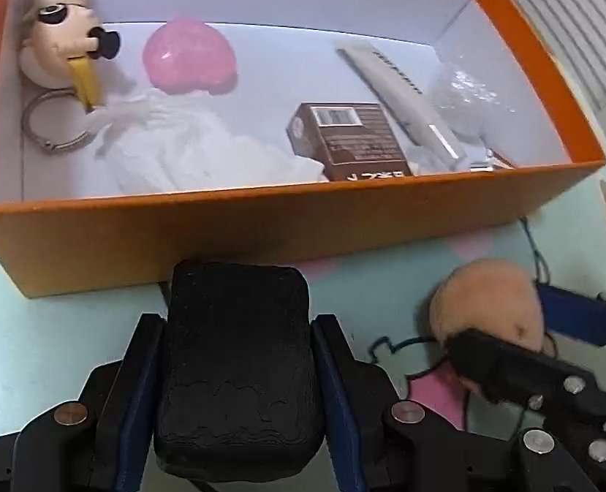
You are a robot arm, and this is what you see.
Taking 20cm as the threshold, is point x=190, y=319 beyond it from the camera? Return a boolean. False
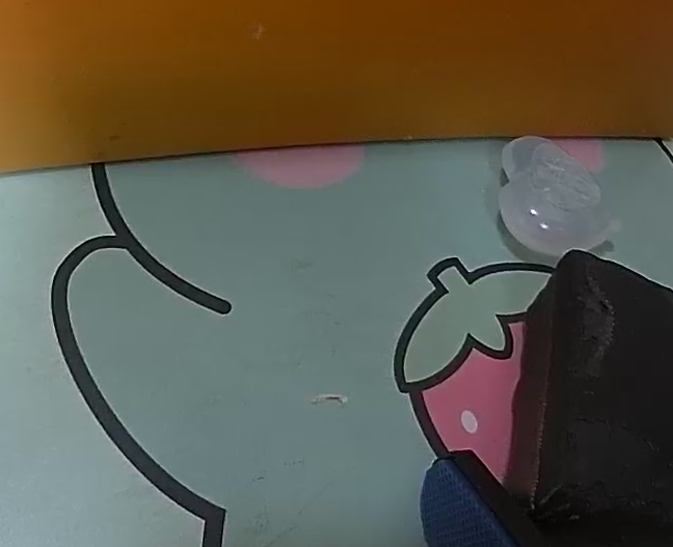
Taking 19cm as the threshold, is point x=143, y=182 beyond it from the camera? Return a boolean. False
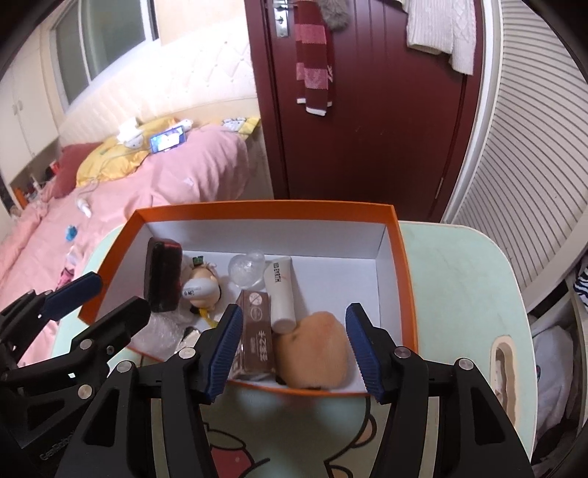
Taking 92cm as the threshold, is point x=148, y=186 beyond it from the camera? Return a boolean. False
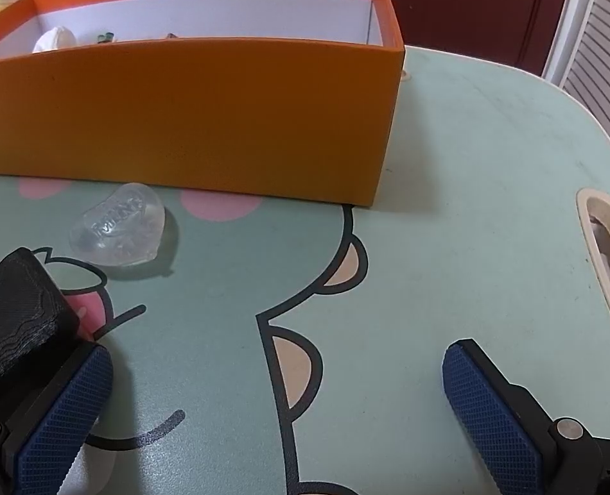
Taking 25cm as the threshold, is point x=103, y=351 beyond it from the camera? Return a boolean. False
